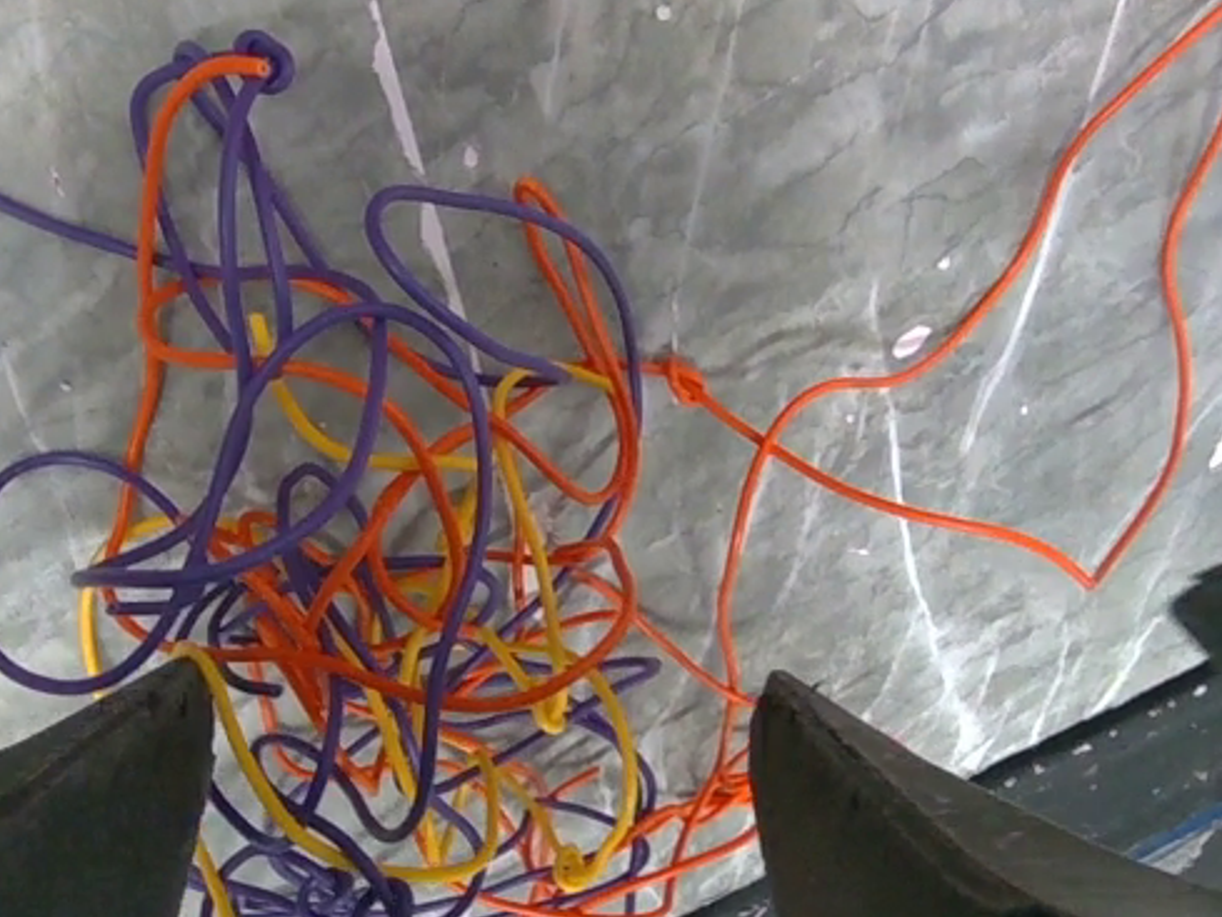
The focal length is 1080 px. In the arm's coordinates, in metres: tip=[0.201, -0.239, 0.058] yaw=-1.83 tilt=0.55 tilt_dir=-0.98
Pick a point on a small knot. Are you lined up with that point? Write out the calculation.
Small knot: at (258, 46)
Spot straight below the gripper: (393, 546)
Offset right in the picture ≈ -0.015 m
Offset up in the picture ≈ 0.079 m
Picture right, in the arm's axes = (cos(yaw), sin(yaw)) = (cos(-1.83), sin(-1.83)) = (-0.256, -0.967)
Picture up, in the arm's axes = (-sin(yaw), cos(yaw)) = (0.967, -0.256)
Move = offset right · picture right + offset up · picture up = -0.015 · (-0.256, -0.967) + 0.079 · (0.967, -0.256) = (0.080, -0.006) m
Goal = tip + move = (0.201, -0.239) + (0.080, -0.006) = (0.281, -0.245) m
Length of the move = √(0.080² + (-0.006)²) = 0.080 m
Lined up (within 0.02 m)? 0.080 ≥ 0.02, so no
